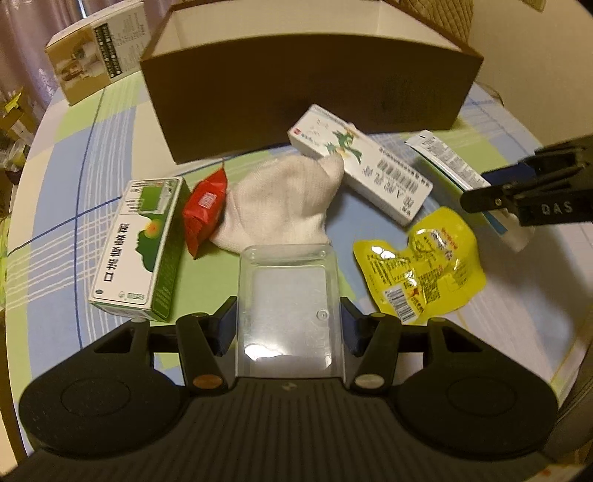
Counting the yellow pouch and the red packet seen at [204, 208], how many lie further right in the image than the red packet seen at [204, 208]: none or one?
A. one B. none
A
Which one, the tube or the white sock seen at [285, 204], is not the leftmost of the two?
A. the white sock B. the tube
B
If this image were mirrored left-to-right, would the tube then be to the left or right of the white sock seen at [285, 204]?
A. left B. right
A
Imagine showing someone this image flipped left-to-right; which object would they see farther left, the yellow pouch or the red packet seen at [204, 208]?
A. the red packet B. the yellow pouch
B
